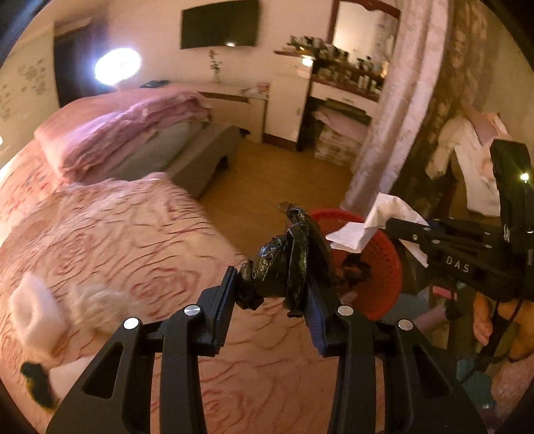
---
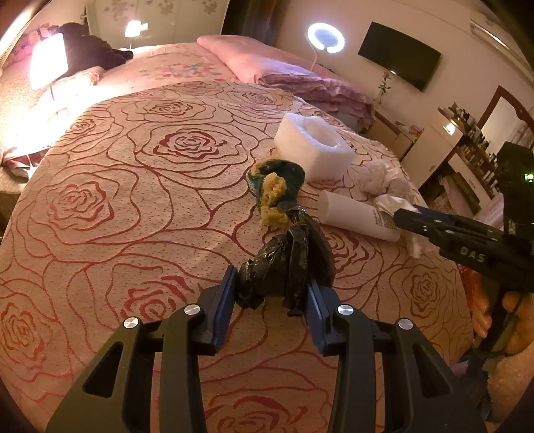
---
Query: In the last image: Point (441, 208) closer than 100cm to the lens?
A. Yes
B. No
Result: B.
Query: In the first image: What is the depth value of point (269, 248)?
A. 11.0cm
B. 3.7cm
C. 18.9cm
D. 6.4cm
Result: A.
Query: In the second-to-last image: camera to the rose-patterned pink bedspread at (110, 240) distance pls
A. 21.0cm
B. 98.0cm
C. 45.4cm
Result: A.
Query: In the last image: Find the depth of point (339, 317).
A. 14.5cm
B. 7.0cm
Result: B.
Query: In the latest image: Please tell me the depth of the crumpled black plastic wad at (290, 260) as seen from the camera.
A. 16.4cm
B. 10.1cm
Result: B.
